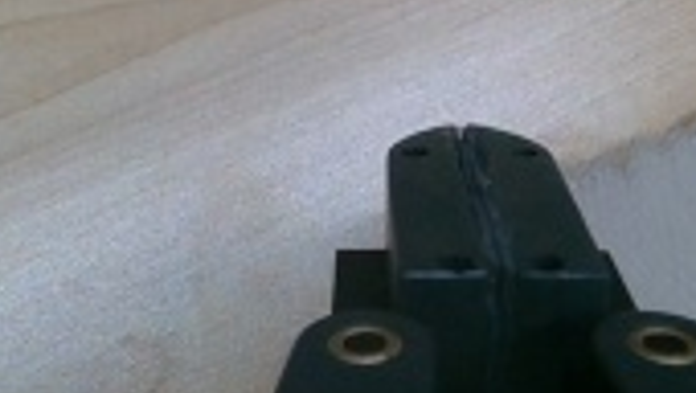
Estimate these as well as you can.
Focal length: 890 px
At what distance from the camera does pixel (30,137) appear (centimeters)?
About 15.8 centimeters
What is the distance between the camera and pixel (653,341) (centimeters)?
About 7.8 centimeters
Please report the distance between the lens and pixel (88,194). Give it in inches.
About 6.1 inches
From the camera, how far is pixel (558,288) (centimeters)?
About 8.6 centimeters
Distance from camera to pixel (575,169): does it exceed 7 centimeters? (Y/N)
Y
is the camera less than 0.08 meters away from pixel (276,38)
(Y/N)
N
